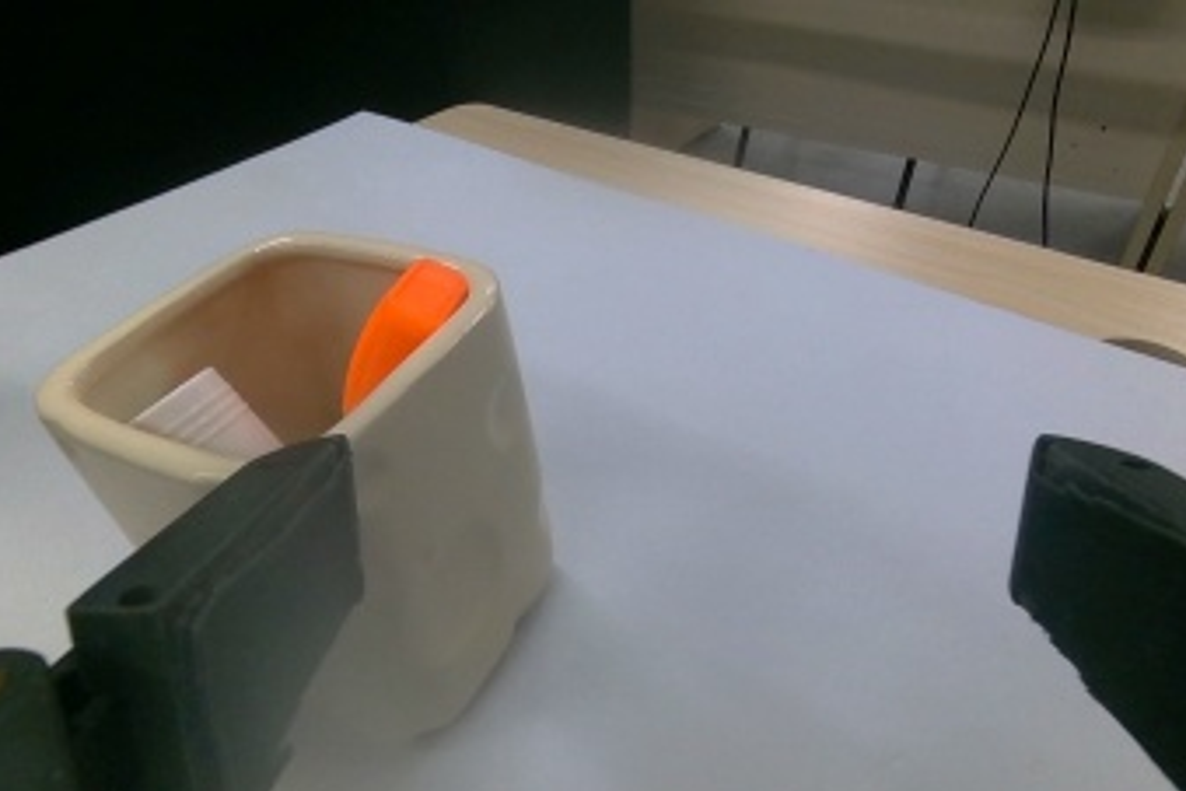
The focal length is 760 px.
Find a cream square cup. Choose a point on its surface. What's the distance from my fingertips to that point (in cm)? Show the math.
Where the fingertips would meet: pixel (678, 463), depth ≈ 11.2 cm
Cream square cup: pixel (260, 320), depth ≈ 20.4 cm
Forward = object depth - fingertip depth = 20.4 - 11.2 = 9.2 cm
Right of the fingertips ≈ -10.5 cm
Down from the fingertips ≈ -3.3 cm
Straight-line distance = sqrt(forward^2 + right^2 + down^2) = sqrt(9.2^2 + (-10.5)^2 + (-3.3)^2) = 14.3 cm
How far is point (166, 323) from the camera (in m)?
0.18
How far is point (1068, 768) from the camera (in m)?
0.19
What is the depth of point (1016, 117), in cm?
127.8
